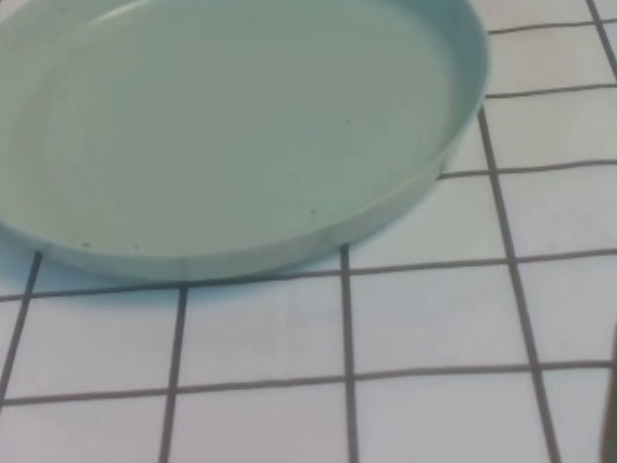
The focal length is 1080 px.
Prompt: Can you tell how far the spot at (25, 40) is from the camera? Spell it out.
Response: forty-two centimetres

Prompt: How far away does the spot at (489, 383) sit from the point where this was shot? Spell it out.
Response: twenty-nine centimetres

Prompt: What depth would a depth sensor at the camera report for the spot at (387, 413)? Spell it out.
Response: twenty-eight centimetres

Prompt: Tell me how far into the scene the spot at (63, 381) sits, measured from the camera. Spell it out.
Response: thirty-one centimetres

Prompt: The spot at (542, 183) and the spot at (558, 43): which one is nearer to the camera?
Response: the spot at (542, 183)

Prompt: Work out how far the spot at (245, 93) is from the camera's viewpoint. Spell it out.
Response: thirty-nine centimetres

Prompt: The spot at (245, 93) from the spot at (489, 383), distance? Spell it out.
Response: fifteen centimetres

